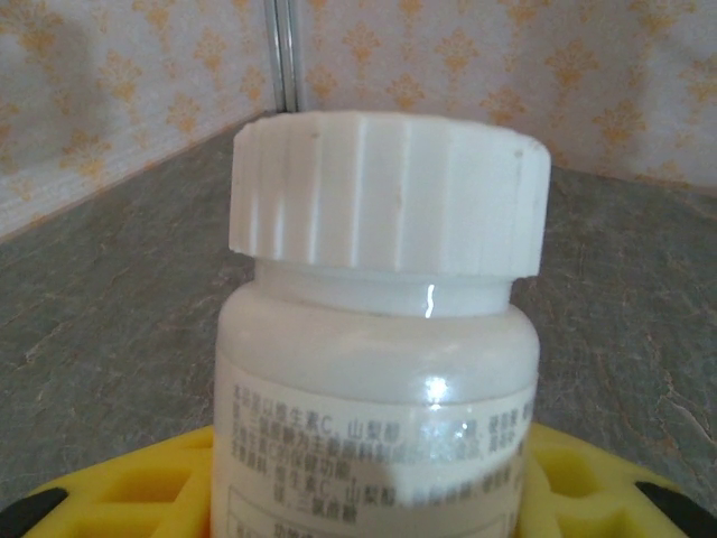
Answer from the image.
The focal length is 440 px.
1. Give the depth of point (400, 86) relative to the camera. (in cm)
Estimated at 63.9cm.
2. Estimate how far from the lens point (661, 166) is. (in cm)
Point (661, 166) sits about 53.8cm away.
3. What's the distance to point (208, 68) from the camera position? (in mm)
583mm, roughly.
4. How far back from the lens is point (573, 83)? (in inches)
The depth is 21.0in.
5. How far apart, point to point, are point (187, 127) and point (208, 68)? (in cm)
Close to 8.4cm.
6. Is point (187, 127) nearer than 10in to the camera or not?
no
